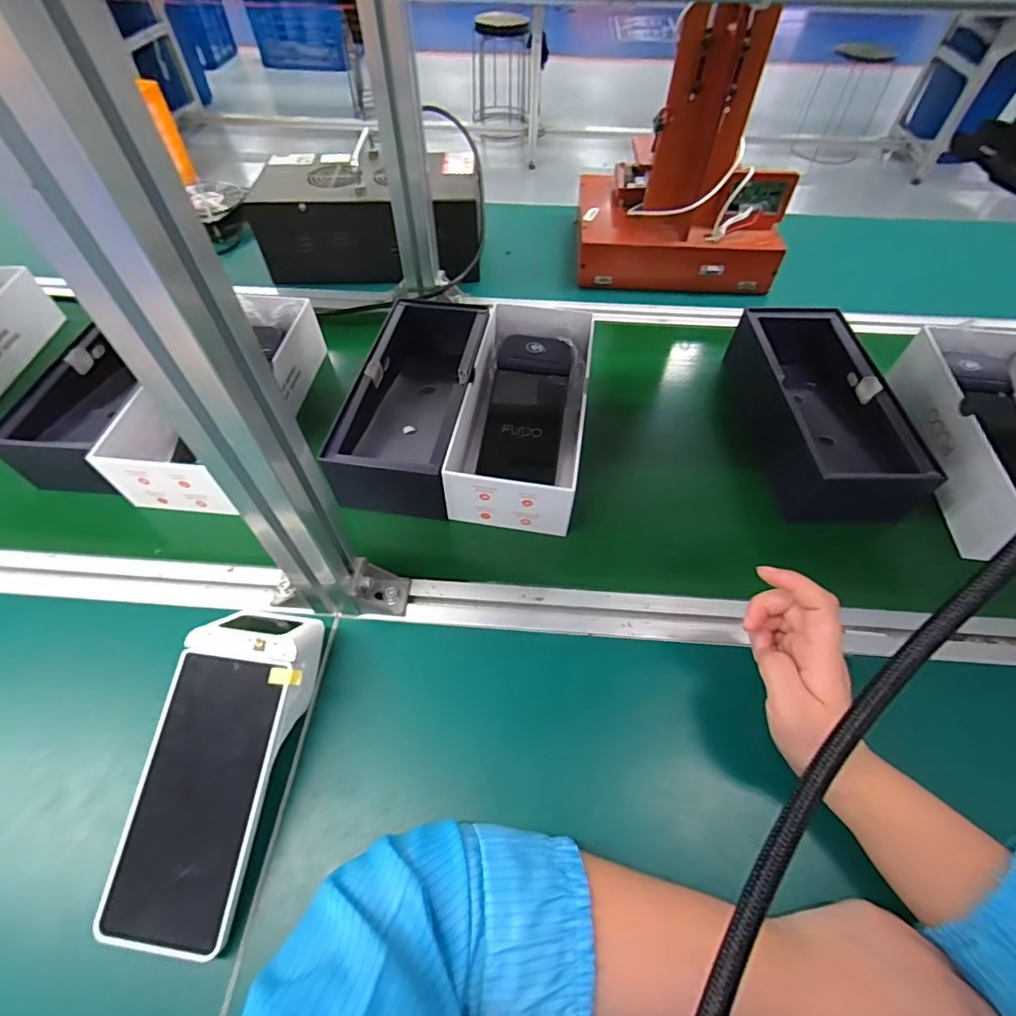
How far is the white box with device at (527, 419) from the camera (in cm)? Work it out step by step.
Edges: (533, 306), (502, 528)
Physical size ≈ 23.8 cm
Size in pixels = √((533 - 502)² + (528 - 306)²) = 224 px
Focal length ≈ 500 px
Depth = focal length · physical size / size in pixels = 500 · 23.8 / 224 = 53.1 cm
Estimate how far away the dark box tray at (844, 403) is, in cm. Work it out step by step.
Edges: (747, 309), (880, 521)
Physical size ≈ 26.8 cm
Size in pixels = √((880 - 747)² + (521 - 309)²) = 250 px
Depth = focal length · physical size / size in pixels = 500 · 26.8 / 250 = 53.6 cm
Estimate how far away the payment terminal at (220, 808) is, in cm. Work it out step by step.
Edges: (267, 612), (156, 954)
Physical size ≈ 24.4 cm
Size in pixels = √((267 - 156)² + (954 - 612)²) = 360 px
Depth = focal length · physical size / size in pixels = 500 · 24.4 / 360 = 33.9 cm
